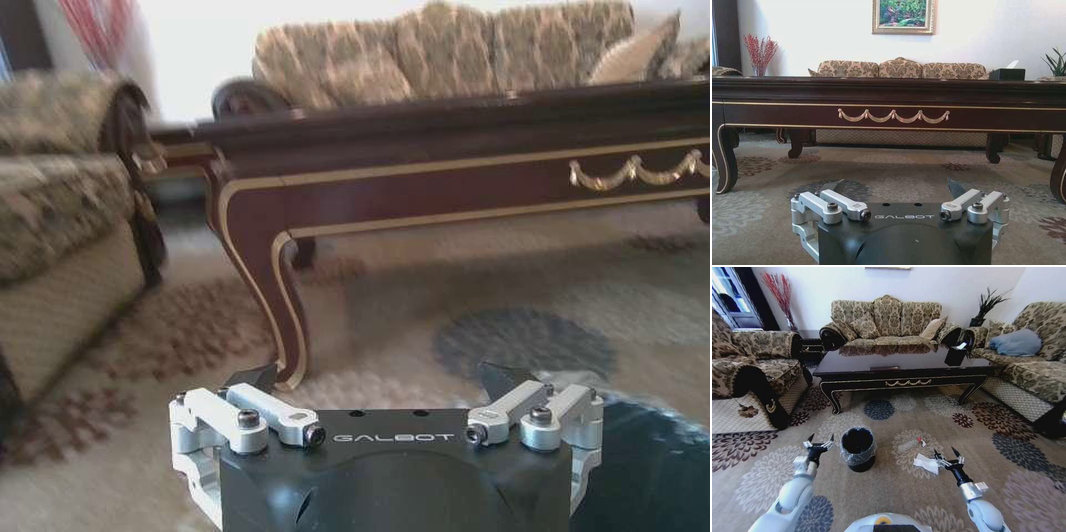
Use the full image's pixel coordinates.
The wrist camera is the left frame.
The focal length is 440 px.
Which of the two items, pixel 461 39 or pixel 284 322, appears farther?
pixel 461 39

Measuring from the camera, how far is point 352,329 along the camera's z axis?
1075 mm

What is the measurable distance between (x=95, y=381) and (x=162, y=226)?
1505mm

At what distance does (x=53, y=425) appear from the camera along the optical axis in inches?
31.94

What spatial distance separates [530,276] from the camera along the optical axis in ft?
4.193

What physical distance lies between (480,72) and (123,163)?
6.246 feet

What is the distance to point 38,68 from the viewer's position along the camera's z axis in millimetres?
2220

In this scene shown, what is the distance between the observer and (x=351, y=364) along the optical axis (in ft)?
3.019

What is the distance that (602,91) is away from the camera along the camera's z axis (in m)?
0.679

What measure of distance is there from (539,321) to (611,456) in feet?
2.298

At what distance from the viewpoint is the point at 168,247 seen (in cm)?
191.1

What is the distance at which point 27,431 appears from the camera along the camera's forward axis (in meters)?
0.796

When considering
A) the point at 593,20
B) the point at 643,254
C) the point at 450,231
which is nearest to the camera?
the point at 643,254

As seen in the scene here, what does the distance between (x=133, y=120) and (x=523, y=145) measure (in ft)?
3.937

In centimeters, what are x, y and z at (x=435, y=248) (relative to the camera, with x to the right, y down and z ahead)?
(28.6, -8.7, 160.0)

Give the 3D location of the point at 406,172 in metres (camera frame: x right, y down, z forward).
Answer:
(0.082, -0.167, 0.728)

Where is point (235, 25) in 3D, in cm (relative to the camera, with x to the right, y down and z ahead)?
(-68.2, -139.2, 243.3)

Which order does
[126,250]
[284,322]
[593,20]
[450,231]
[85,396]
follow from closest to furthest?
[284,322]
[85,396]
[126,250]
[450,231]
[593,20]

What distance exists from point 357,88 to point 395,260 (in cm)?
100.3

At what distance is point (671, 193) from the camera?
788 mm

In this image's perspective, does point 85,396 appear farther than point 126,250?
No

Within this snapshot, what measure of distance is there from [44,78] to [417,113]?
45.59 inches

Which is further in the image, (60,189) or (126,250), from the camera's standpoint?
(126,250)
